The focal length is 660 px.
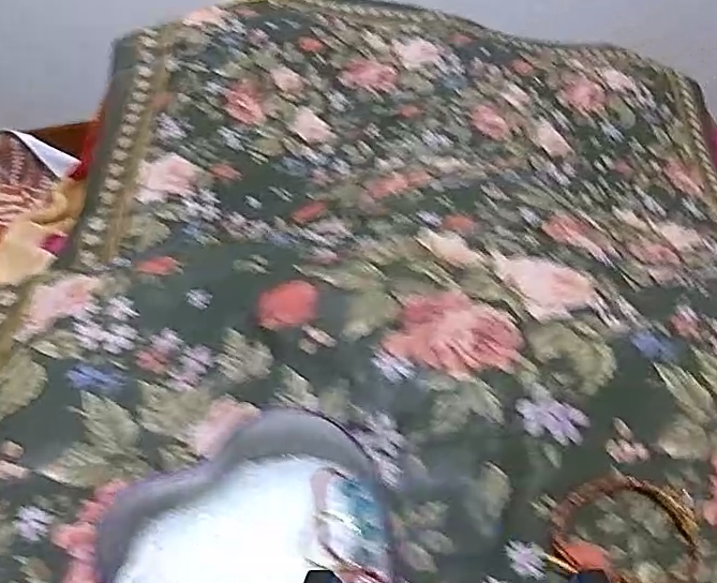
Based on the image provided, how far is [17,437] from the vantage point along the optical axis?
252 mm

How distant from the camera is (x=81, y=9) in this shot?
135.6 centimetres

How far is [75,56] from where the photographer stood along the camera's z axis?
1.422 m

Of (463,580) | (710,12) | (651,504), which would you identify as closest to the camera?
(463,580)

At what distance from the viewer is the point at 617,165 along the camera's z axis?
28.05 inches

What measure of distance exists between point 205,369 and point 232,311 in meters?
0.035

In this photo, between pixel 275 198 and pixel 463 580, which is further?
pixel 275 198

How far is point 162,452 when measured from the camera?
0.847 ft

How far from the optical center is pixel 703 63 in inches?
60.32

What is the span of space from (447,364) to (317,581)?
174 mm

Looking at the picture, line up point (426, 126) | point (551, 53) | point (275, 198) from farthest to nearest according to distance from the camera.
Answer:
1. point (551, 53)
2. point (426, 126)
3. point (275, 198)

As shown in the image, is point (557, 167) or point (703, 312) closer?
point (703, 312)

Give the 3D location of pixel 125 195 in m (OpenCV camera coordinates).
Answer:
(-0.197, -0.087, 0.533)

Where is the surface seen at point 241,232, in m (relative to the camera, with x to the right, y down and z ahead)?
(-0.094, -0.049, 0.524)

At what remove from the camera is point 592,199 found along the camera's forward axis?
656 millimetres

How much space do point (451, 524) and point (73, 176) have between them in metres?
0.611

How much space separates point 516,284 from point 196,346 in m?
0.163

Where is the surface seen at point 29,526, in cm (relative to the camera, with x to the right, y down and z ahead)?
(-12.9, 8.1, 21.7)

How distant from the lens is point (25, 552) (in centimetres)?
21.0

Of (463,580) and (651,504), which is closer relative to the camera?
(463,580)

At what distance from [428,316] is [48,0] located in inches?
57.92

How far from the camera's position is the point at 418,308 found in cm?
30.4

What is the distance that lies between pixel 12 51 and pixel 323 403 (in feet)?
5.047
